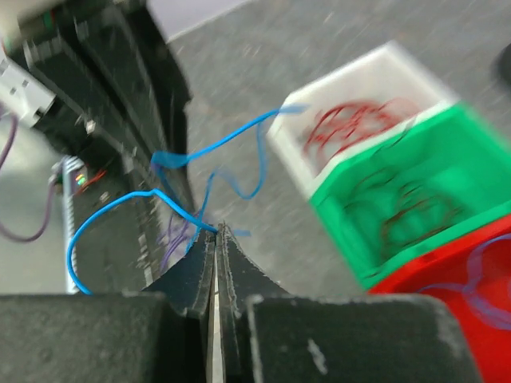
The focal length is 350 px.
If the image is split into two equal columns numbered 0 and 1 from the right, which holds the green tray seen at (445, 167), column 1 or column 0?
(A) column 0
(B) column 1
A
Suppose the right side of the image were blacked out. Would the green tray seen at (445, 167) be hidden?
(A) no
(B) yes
B
